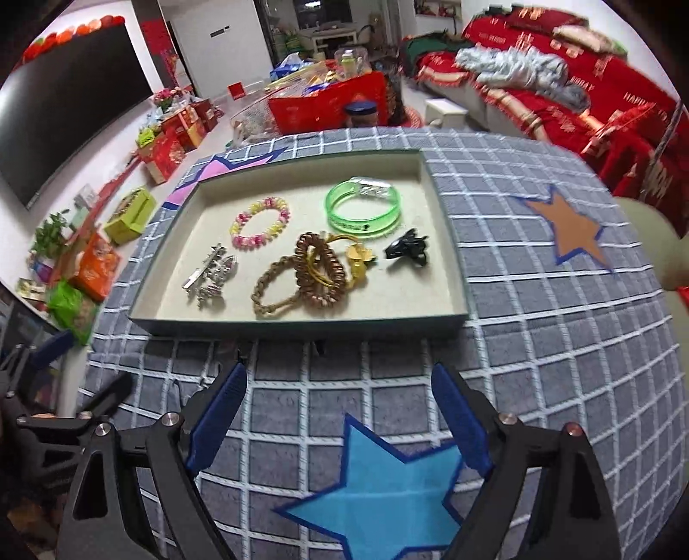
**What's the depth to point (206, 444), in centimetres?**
Approx. 6.7 centimetres.

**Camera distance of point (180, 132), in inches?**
Approx. 69.5 inches.

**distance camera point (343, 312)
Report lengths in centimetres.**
Approx. 20.1 centimetres.

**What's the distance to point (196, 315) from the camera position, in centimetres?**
Approx. 22.3 centimetres.

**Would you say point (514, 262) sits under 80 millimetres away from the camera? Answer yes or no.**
No.

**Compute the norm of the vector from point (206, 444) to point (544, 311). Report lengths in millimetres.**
Approx. 244 millimetres.

